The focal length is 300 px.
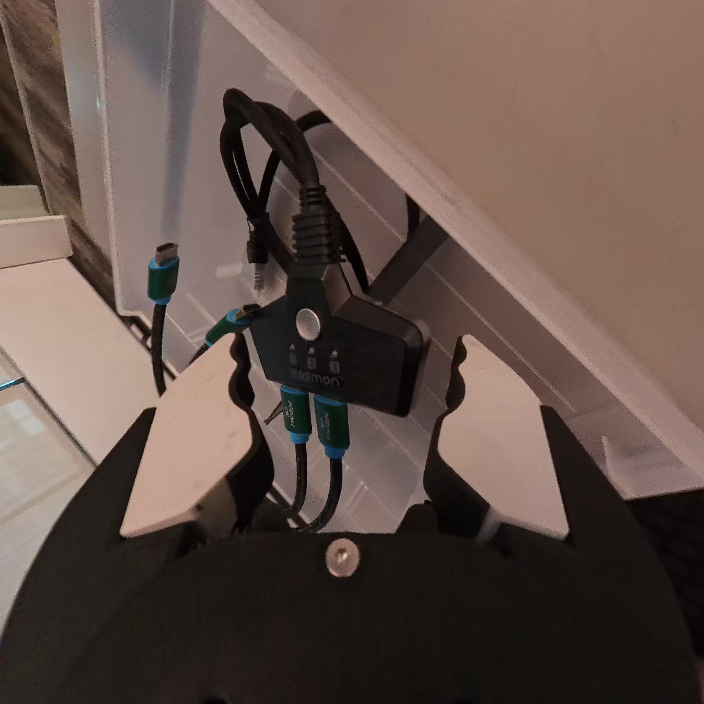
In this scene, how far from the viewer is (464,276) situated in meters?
0.179

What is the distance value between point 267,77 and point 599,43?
0.582ft

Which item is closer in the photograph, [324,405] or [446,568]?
[446,568]

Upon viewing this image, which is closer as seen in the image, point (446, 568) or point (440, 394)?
point (446, 568)

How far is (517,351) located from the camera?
0.181 metres

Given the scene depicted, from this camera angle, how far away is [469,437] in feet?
0.249

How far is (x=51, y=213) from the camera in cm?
246.6

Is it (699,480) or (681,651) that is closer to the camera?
(681,651)

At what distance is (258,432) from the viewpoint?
7.7cm

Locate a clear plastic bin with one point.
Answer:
(381, 152)

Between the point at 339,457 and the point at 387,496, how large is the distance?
0.421 feet

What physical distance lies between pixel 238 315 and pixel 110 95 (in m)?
0.106

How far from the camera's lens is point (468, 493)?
6.4 centimetres

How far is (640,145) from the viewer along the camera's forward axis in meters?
0.120

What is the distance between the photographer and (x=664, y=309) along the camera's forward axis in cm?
13.8

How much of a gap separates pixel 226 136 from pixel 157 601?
202 mm

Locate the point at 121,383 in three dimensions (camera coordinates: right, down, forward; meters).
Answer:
(-1.793, 0.243, 2.294)

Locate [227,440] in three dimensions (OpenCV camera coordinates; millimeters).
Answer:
(-32, 23, 75)

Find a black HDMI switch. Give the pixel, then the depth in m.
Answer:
(343, 362), 0.125 m
